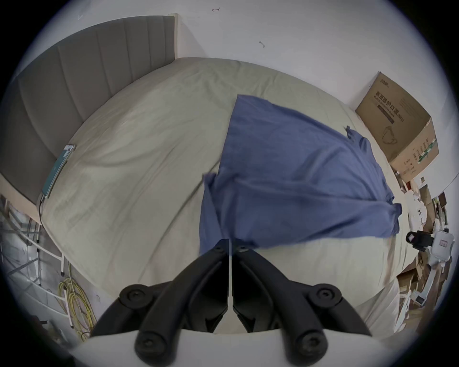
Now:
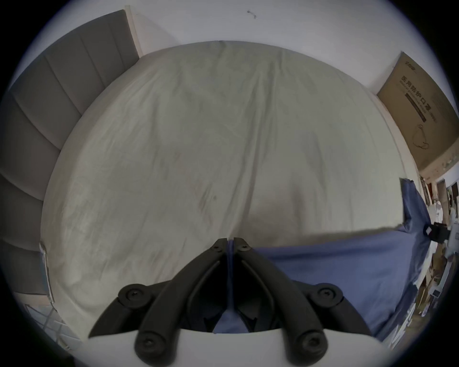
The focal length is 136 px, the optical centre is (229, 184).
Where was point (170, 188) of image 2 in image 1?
[221, 105]
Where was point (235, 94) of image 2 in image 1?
[248, 86]
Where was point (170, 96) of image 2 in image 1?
[214, 81]
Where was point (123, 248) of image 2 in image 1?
[190, 119]
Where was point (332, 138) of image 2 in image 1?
[296, 109]
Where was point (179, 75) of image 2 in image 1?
[216, 74]
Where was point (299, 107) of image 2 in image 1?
[280, 96]
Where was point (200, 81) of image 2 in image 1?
[229, 78]
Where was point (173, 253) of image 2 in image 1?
[221, 120]
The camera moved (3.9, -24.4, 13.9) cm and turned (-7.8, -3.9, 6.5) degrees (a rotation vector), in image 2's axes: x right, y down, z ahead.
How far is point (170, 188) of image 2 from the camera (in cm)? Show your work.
In image 1: (221, 105)
Lens distortion: too large to triangulate
Depth by eye ≈ 14.3 cm
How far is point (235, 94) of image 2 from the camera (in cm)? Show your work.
In image 1: (248, 86)
Lens distortion: too large to triangulate
Depth by eye ≈ 20.5 cm
